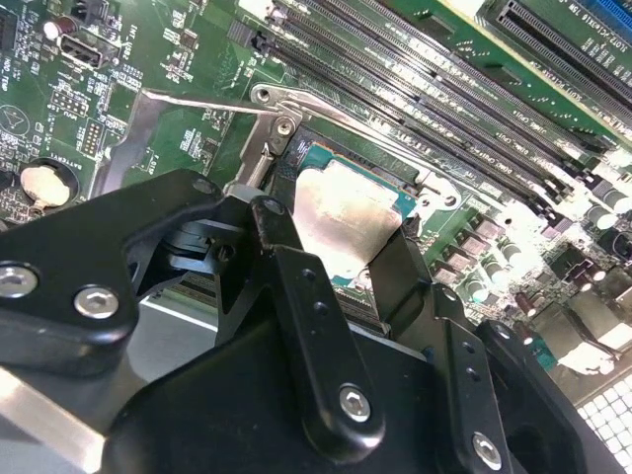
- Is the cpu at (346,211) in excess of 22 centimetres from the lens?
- no
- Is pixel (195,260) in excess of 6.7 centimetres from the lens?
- yes
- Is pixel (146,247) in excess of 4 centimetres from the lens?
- yes
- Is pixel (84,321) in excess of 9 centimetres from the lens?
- no
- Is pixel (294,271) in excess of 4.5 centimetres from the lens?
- yes
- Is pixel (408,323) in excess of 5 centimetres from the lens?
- yes
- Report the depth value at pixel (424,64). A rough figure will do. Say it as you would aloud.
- fourteen centimetres
